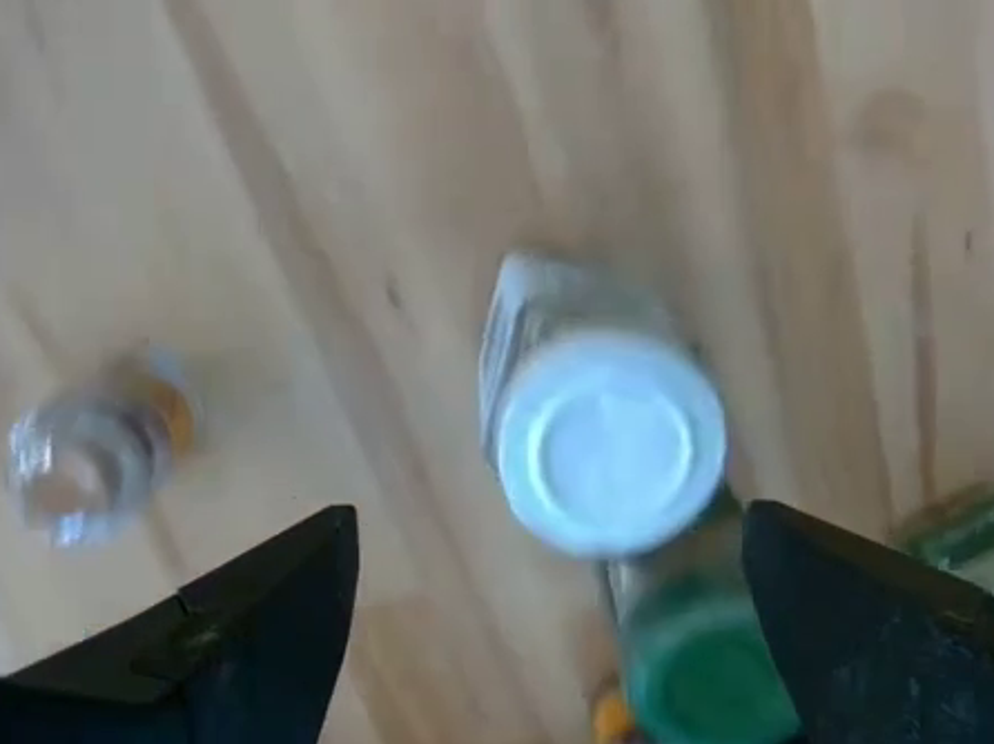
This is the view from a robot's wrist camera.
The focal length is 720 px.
(1) Tell me how wide the white lid is. (in cm)
Solution: 4.6 centimeters.
(2) How far does the camera sit from the white lid? (in cm)
Solution: 14.5 centimeters.
